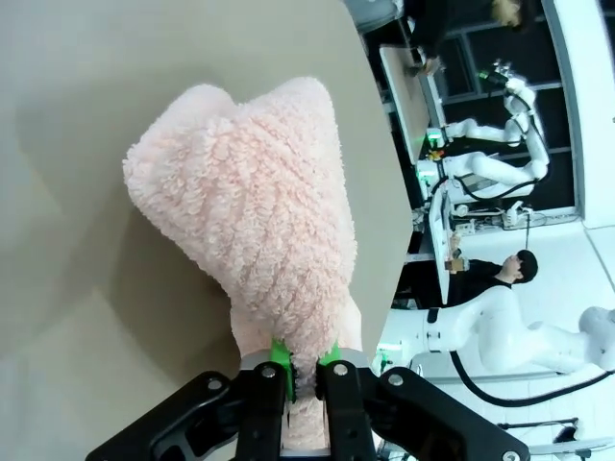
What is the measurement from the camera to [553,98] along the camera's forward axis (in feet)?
10.61

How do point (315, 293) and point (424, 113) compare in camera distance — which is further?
point (424, 113)

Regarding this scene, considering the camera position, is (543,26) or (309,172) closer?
(309,172)

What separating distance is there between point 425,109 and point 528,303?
7.666ft

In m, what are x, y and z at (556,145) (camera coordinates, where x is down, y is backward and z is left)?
(-1.145, -3.507, -3.172)

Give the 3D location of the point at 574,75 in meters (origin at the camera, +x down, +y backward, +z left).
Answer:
(-1.818, -2.795, -3.031)

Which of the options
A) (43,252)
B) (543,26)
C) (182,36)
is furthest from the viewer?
(543,26)

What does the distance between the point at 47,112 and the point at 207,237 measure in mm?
135

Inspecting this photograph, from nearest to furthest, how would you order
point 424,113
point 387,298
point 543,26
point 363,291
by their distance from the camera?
1. point 363,291
2. point 387,298
3. point 424,113
4. point 543,26

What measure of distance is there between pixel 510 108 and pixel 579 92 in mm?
2474

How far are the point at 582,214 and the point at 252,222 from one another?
16.619 feet

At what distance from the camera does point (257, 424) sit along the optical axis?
85mm

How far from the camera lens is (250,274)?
11.5 cm

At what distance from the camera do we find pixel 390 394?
0.327 feet

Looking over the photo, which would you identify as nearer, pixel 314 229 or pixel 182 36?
pixel 314 229

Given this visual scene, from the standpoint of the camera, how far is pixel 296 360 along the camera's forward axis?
0.13 meters

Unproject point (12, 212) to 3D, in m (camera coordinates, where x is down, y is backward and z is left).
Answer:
(-0.012, -0.129, 0.145)

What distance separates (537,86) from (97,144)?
179.61 inches

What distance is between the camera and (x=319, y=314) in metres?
0.12

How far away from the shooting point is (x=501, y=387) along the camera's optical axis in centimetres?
255.1

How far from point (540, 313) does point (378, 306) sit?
332.8 centimetres

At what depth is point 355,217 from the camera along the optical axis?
0.52 m

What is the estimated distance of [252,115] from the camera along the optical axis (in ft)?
0.37
